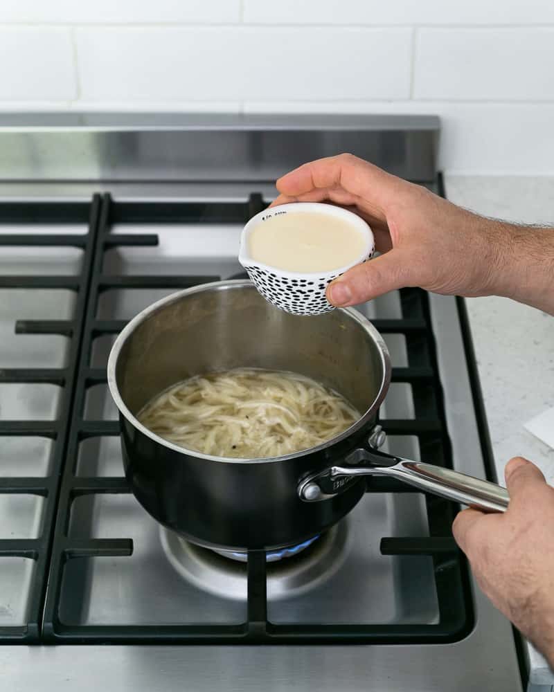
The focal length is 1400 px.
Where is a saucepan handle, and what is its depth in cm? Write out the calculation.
Location: (408, 475)
Edge pixels: (302, 479), (505, 491)
Apparent size = √((505 − 302)² + (491 − 479)²) = 203 px
Physical size ≈ 13.1 cm
Distance = focal length × physical size / apparent size = 1400 × 13.1 / 203 = 90.3 cm
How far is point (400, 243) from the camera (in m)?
0.991
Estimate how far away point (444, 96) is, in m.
1.280
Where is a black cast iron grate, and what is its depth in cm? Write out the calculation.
Location: (257, 582)
Edge pixels: (84, 312), (448, 641)
Apparent size = √((448 − 84)² + (641 − 312)²) = 491 px
Physical size ≈ 34.9 cm
Distance = focal length × physical size / apparent size = 1400 × 34.9 / 491 = 99.5 cm
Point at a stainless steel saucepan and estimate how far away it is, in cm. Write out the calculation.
Location: (274, 480)
Edge pixels: (111, 358), (501, 511)
Apparent size = √((501 − 111)² + (511 − 358)²) = 419 px
Physical size ≈ 28.0 cm
Distance = focal length × physical size / apparent size = 1400 × 28.0 / 419 = 93.6 cm
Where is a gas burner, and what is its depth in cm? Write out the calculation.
Location: (278, 568)
Edge pixels: (174, 567), (343, 561)
Apparent size = √((343 − 174)² + (567 − 561)²) = 169 px
Physical size ≈ 12.0 cm
Distance = focal length × physical size / apparent size = 1400 × 12.0 / 169 = 99.4 cm
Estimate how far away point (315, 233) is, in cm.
99.7
